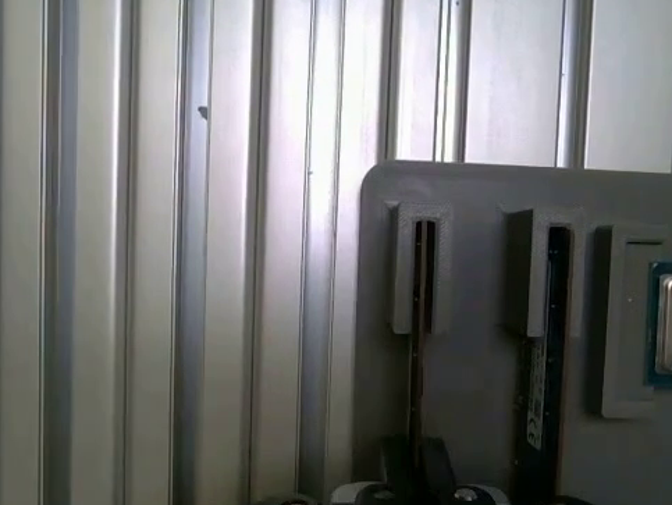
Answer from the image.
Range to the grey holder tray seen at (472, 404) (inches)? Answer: 6.4
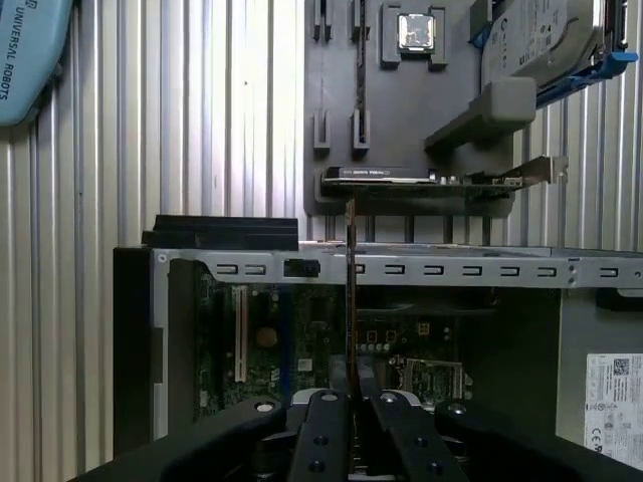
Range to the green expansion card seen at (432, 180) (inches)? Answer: 12.2
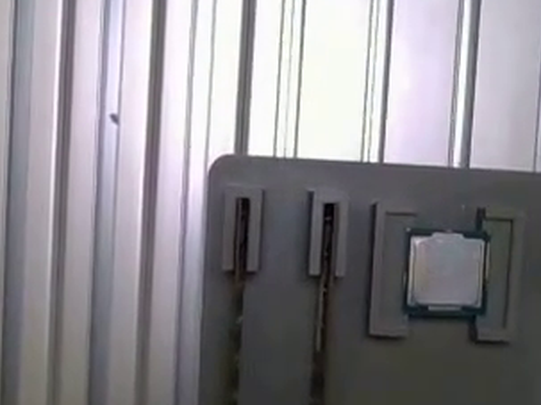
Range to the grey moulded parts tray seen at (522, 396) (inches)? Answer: 12.1
